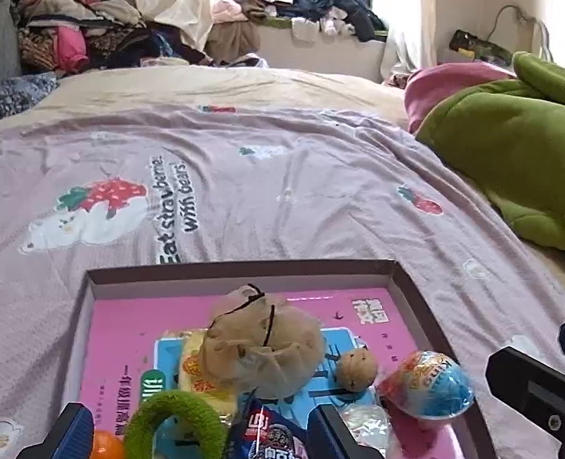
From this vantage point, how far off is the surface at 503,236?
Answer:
It's about 485 millimeters away.
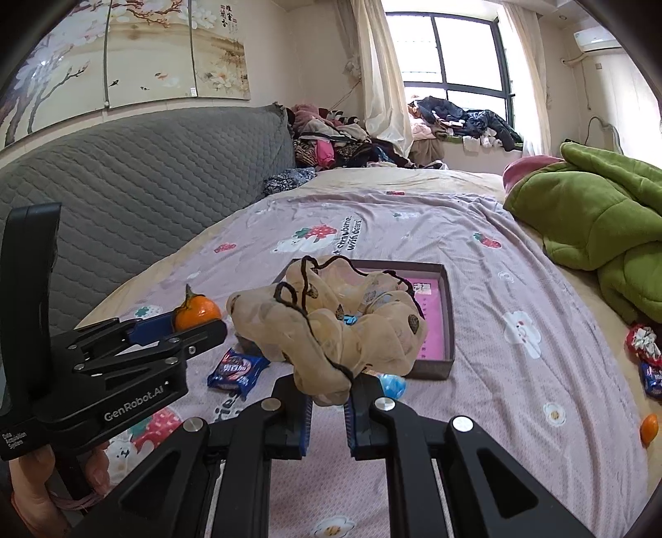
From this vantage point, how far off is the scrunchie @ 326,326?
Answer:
It's about 87 millimeters away.
